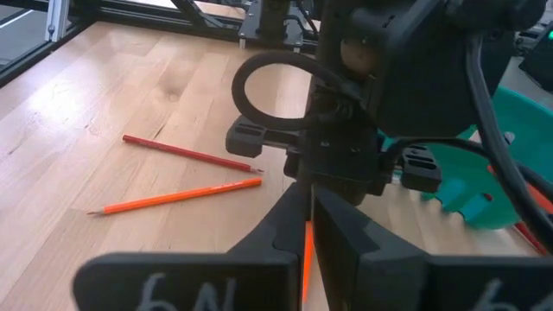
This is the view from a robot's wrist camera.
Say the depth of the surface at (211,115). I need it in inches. 15.7 in.
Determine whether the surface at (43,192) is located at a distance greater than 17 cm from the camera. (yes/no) Yes.
